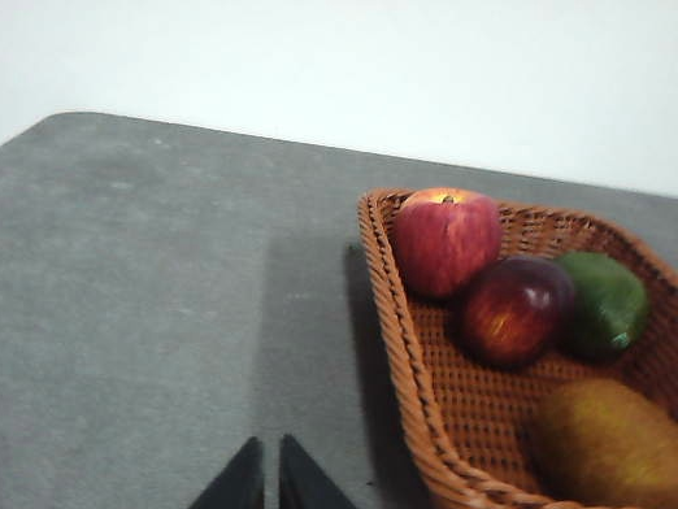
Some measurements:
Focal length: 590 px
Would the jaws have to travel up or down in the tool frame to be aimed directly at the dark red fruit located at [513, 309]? Down
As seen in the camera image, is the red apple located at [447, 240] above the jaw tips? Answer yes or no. Yes
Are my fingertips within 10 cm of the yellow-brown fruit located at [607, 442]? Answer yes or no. No
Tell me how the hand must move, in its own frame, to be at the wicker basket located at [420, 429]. Right by 5.3 cm, down by 4.6 cm, forward by 8.4 cm
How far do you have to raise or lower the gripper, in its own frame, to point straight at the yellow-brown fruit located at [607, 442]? Down by 6.8 cm
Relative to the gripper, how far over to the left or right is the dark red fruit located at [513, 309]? Right by 12.9 cm
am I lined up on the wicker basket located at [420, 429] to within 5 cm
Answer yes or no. No
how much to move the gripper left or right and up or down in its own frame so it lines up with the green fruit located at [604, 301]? Right by 18.8 cm, down by 4.2 cm
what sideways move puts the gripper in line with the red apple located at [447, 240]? Right by 10.6 cm
